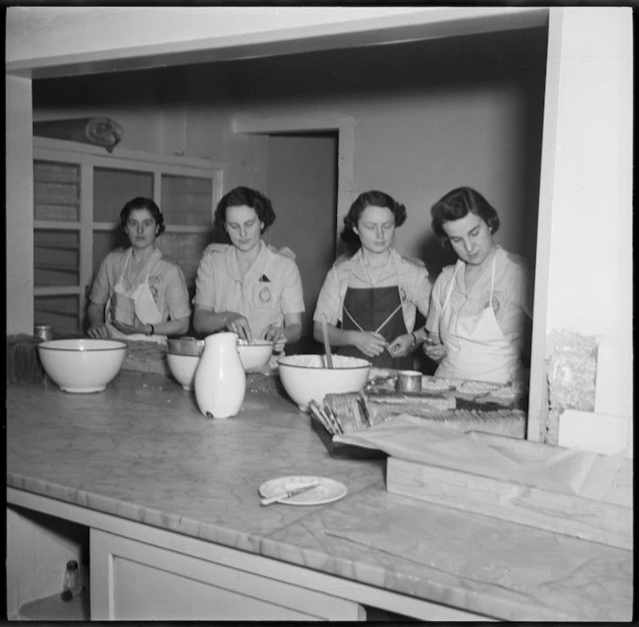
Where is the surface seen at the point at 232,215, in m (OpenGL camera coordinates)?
(-0.35, 0.40, -3.15)

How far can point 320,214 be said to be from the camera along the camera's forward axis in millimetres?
5828

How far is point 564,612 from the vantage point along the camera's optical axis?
970 millimetres

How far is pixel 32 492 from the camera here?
1490 millimetres

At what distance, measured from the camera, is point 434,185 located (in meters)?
4.44

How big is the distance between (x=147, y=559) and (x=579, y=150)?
1121 millimetres

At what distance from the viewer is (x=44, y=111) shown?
171 inches

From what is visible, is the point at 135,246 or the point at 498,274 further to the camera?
the point at 135,246

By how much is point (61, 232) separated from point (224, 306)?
49.8 inches

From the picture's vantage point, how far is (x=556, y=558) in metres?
1.12

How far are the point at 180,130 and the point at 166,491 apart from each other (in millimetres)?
3885

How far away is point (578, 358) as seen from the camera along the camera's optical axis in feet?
5.15

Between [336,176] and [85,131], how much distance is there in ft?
7.61

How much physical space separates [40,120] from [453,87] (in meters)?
2.32

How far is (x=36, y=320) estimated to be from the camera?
4.17 m

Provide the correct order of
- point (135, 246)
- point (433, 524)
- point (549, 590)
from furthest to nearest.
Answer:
point (135, 246)
point (433, 524)
point (549, 590)

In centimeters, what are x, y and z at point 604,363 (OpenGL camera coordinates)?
(57, -10, -155)

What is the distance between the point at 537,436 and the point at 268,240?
4137 mm

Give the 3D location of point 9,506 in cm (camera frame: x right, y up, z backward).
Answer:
(-65, -40, -162)

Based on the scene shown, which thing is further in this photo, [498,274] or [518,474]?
[498,274]

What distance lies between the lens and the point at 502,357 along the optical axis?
2660 millimetres

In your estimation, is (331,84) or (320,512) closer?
(320,512)

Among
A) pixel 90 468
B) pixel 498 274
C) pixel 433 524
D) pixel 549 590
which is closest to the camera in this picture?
pixel 549 590
